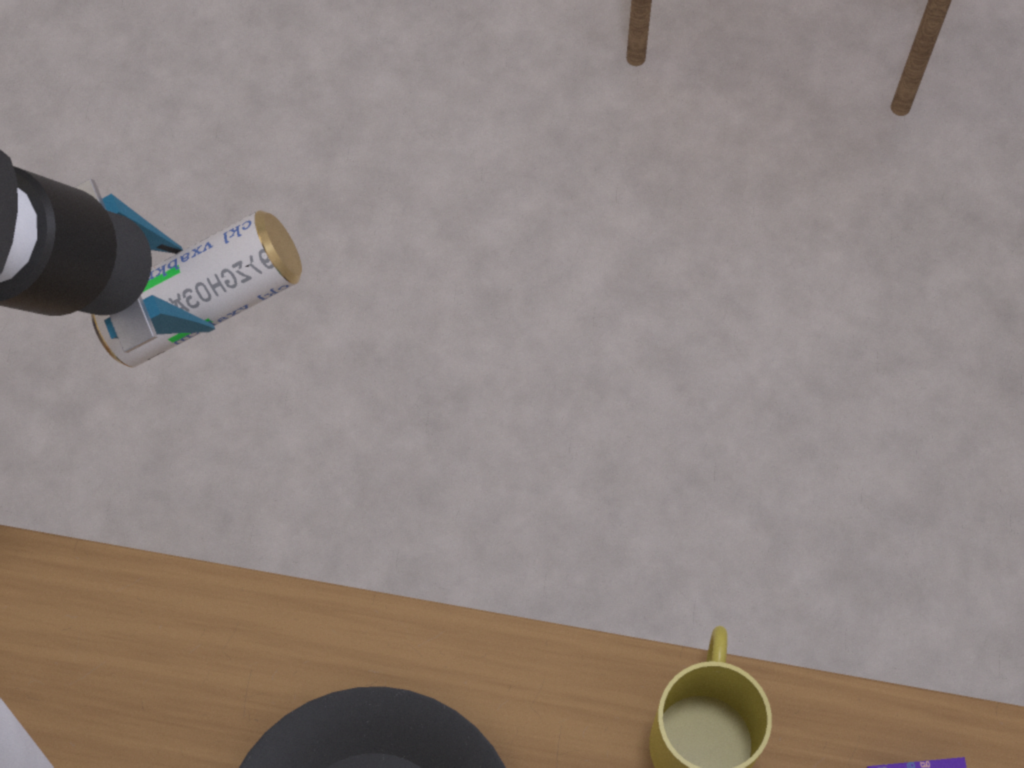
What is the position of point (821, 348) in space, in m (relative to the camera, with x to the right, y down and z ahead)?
(0.411, -0.047, 2.303)

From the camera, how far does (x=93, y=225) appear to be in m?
0.935

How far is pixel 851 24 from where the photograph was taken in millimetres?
2498

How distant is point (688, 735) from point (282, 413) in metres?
1.102

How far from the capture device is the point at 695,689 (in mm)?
1276

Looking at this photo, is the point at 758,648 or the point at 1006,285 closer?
the point at 758,648

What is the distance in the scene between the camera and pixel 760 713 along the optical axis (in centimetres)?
122.4

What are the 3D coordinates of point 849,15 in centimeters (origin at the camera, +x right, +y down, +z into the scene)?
(48.8, -53.2, 250.4)

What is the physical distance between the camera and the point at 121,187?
240.9cm

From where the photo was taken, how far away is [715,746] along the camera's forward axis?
1.284 meters

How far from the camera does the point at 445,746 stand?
1278 millimetres

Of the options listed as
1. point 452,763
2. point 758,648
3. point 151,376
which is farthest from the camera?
point 151,376

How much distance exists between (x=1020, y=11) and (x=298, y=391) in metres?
1.175

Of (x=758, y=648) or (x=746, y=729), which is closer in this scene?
(x=746, y=729)

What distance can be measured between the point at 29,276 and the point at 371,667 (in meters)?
0.519

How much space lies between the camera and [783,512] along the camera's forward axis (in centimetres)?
221.6

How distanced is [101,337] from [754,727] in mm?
541
